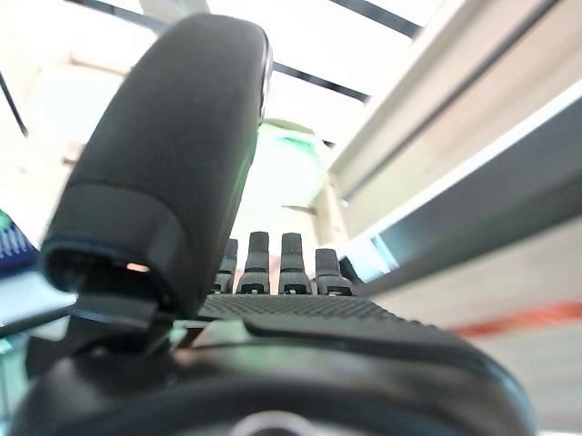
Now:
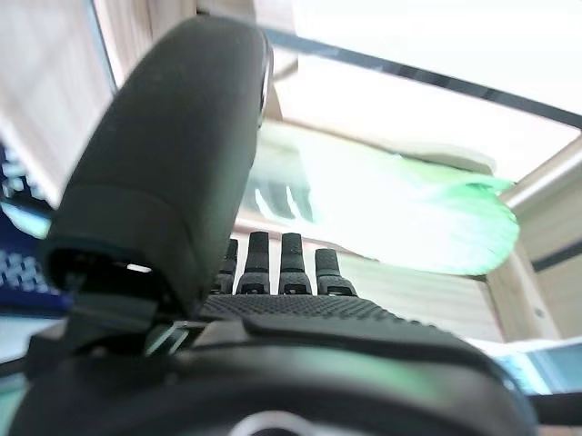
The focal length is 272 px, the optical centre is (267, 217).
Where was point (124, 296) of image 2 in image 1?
on the gripper
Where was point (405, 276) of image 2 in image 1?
[256, 205]
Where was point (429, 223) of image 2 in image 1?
[262, 162]
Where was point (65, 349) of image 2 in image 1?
on the gripper
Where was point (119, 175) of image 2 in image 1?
on the gripper
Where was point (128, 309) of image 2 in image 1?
on the gripper
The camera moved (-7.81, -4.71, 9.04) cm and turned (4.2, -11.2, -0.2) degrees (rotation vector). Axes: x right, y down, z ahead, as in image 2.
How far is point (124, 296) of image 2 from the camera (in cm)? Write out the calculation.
In image 1: it moves with the camera, so can't triangulate
Depth ≈ 5.3 cm
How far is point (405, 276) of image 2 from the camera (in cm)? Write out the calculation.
In image 1: (256, 205)
Lens distortion: small
Corrected for the turn = (256, 205) rotated by (-4.2, 11.2, 0.2) degrees = (310, 225)
Shift in x = 310 - 405 = -95 px
Pixels from centre = 310 - 267 = 43 px
Depth = (focal length × move right - pixels from centre × move ahead) / shift = (272 × (-7.81) - 43 × 9.04) / (-95) = (-2124.32 - 388.72) / (-95) = -2513.04 / (-95) = 26.5 cm
